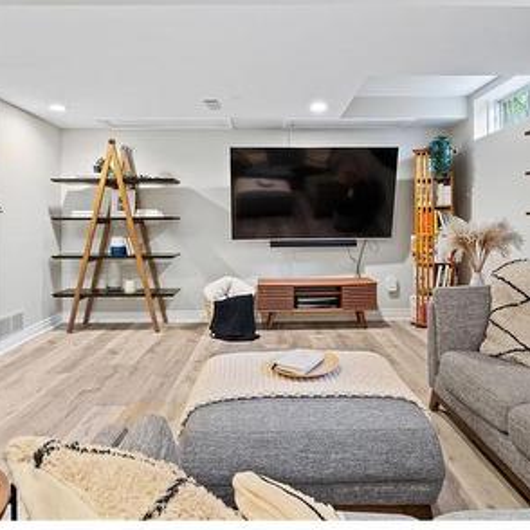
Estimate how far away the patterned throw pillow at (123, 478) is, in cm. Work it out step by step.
Endpoints: (19, 510), (238, 513)
Real size ≈ 26.2 cm
Size in pixels = √((238 - 19)² + (513 - 510)²) = 219 px
Focal length ≈ 480 px
Distance from the camera = focal length × real size / size in pixels = 480 × 26.2 / 219 = 57.4 cm
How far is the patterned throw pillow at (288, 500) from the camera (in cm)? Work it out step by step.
Endpoints: (235, 506), (332, 506)
Real size ≈ 12.6 cm
Size in pixels = 332 - 235 = 97 px
Distance from the camera = focal length × real size / size in pixels = 480 × 12.6 / 97 = 62.4 cm
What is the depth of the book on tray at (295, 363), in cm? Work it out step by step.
Endpoints: (272, 361), (322, 361)
Real size ≈ 21.4 cm
Size in pixels = 322 - 272 = 50 px
Distance from the camera = focal length × real size / size in pixels = 480 × 21.4 / 50 = 205.4 cm
